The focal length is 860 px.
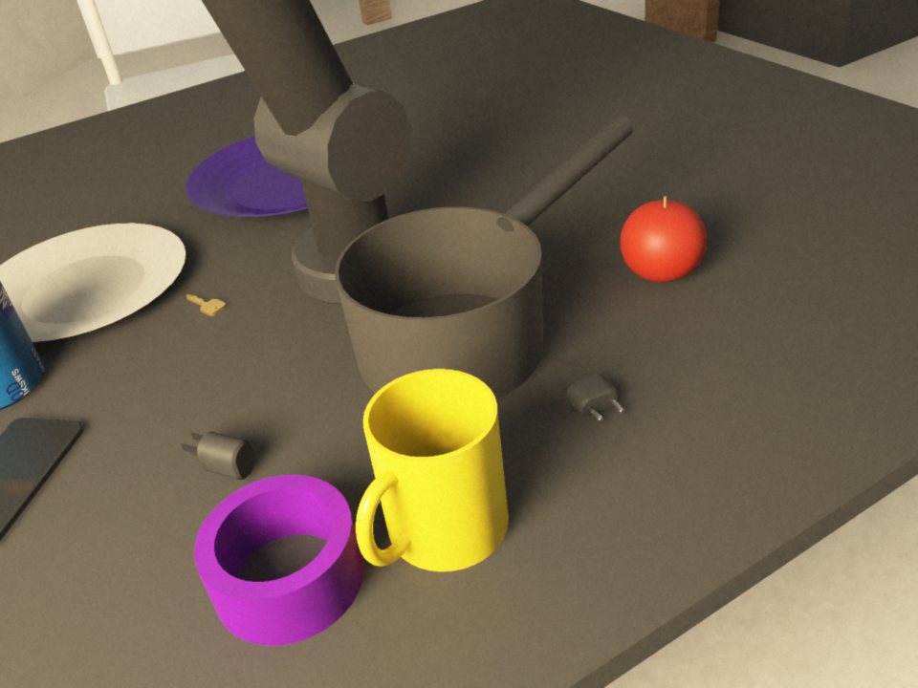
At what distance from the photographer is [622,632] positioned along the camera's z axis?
525 millimetres

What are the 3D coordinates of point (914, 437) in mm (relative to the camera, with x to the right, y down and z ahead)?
(331, 68, 625)

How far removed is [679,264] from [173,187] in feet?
2.126

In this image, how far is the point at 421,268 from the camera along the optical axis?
80.3cm

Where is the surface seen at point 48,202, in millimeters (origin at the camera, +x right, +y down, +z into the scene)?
(-517, -179, 1084)

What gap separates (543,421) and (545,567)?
0.457 ft

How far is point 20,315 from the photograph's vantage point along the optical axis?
2.852 feet

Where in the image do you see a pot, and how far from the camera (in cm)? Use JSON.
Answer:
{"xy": [457, 280], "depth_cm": 81.4}

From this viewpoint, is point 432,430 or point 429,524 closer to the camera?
point 429,524

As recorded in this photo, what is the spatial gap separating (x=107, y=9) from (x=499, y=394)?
164.8cm

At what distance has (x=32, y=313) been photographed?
87.3 centimetres

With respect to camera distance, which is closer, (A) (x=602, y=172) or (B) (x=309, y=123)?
(B) (x=309, y=123)

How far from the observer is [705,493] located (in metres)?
0.604

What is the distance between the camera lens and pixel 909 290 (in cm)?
76.2

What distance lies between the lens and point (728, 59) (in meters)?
1.223

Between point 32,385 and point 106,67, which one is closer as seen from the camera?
point 32,385

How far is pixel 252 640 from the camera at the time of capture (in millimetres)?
543

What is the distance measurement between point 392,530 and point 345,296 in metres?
0.195
